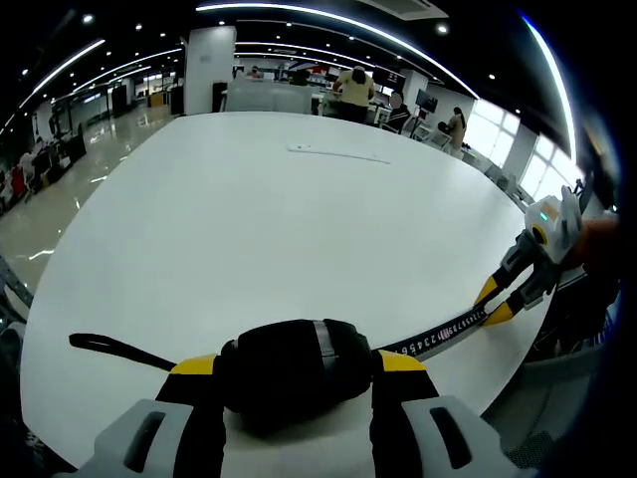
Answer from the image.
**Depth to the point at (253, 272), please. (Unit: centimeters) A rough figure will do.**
Looks like 21 cm.

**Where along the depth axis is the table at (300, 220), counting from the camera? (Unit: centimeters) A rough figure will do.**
Estimated at 28 cm.

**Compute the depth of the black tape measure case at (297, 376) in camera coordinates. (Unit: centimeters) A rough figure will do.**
Close to 8 cm.

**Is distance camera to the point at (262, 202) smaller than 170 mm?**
no

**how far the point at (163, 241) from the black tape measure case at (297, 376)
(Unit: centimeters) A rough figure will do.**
I'd say 22 cm.

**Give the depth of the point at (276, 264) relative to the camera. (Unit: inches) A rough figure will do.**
It's roughly 9 in from the lens.

